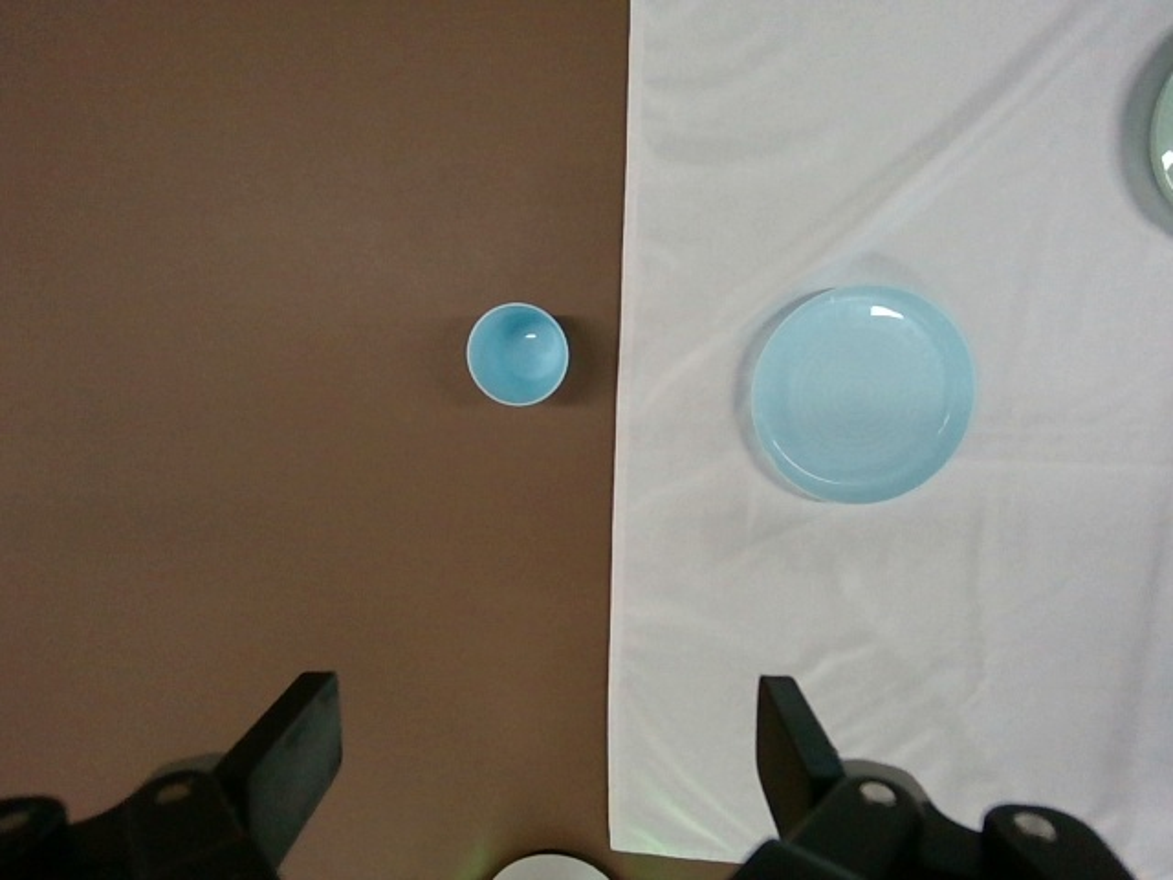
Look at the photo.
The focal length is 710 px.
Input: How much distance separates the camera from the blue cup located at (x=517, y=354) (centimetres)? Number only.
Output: 61.1
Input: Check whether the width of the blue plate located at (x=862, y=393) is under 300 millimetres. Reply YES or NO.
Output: YES
